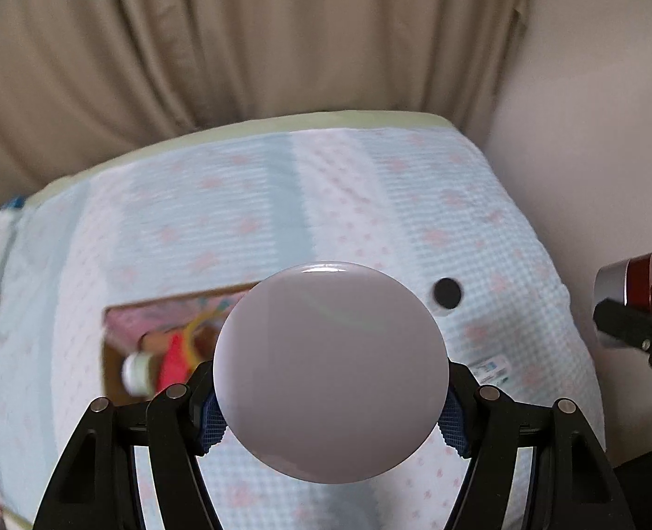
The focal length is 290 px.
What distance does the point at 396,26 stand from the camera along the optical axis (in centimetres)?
53.1

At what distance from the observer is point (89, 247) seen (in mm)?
499

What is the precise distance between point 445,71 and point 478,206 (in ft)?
1.52

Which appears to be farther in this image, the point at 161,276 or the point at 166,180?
the point at 166,180

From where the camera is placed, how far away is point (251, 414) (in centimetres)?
7.3

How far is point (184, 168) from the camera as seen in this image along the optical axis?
613 mm

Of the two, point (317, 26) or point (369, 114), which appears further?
point (369, 114)

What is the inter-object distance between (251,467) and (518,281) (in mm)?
571

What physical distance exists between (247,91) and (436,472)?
0.95 m

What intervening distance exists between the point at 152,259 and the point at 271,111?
507 mm

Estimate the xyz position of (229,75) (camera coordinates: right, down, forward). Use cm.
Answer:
(-26.5, -50.9, 62.1)

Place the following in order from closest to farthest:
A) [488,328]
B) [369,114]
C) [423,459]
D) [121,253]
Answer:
1. [423,459]
2. [488,328]
3. [121,253]
4. [369,114]

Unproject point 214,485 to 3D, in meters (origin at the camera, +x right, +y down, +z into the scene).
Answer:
(-0.167, 0.321, 0.304)

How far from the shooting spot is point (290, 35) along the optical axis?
1.693ft

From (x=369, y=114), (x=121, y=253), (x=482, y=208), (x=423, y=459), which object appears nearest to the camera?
(x=423, y=459)

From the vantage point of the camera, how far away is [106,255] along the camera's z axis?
0.49 metres

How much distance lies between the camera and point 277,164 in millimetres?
614

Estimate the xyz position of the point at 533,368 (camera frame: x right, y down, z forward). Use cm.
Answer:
(36.6, 18.4, 38.7)

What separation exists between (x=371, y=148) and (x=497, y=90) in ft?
1.58

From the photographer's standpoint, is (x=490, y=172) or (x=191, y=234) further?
(x=490, y=172)

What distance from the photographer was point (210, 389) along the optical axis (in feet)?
0.26

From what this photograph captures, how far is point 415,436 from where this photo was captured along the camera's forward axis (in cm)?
6.9

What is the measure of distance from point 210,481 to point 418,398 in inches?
16.33
